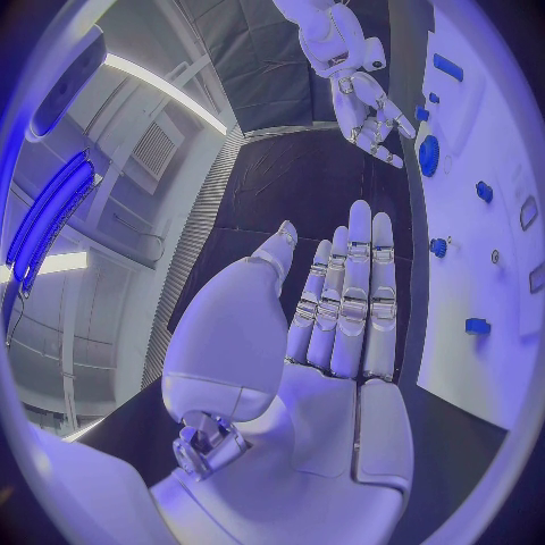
Q1. Distance of the point at (262, 226) from the lens?
A1. approximately 90.1 cm

Q2. Camera-to-point at (363, 195) range?
A2. approximately 68.8 cm

Q3. Is the gap between the camera and the point at (317, 198) smaller than 30 cm? Yes or no?
A3. no

Q4. How far is the point at (156, 226) from me, looking through this camera?
A4. approximately 148.3 cm

Q5. Which of the point at (402, 252) and the point at (160, 210) is at the front, depth-wise?
A5. the point at (402, 252)

Q6. So is the point at (217, 166) further from the camera than 200 cm, would you say? Yes or no?
A6. no

